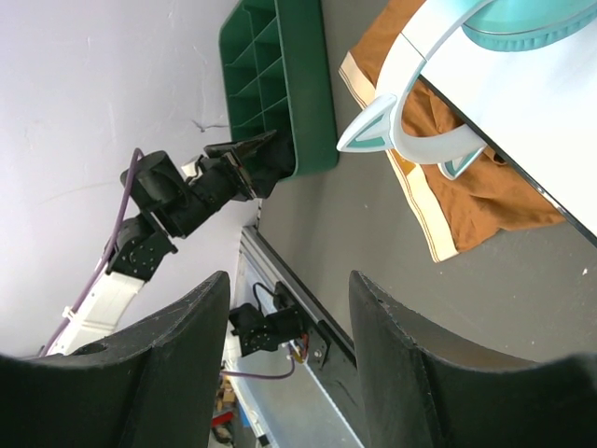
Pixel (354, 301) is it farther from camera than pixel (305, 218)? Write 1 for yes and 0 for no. 0
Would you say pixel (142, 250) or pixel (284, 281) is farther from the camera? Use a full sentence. Looking at pixel (142, 250) and pixel (284, 281), the one further back is pixel (284, 281).
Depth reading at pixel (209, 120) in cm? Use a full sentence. Pixel (209, 120) is at a depth of 76.7cm.
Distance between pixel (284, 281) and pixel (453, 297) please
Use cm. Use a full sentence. A string stretched from pixel (284, 281) to pixel (453, 297) would measure 41.1cm.
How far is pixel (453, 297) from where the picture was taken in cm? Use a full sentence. The camera sees pixel (453, 297) at a depth of 42.7cm.
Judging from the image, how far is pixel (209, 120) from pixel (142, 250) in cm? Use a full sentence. The Euclidean distance from pixel (209, 120) to pixel (142, 250) measures 37.9cm.
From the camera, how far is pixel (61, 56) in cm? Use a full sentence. Pixel (61, 56) is at a depth of 58.8cm.
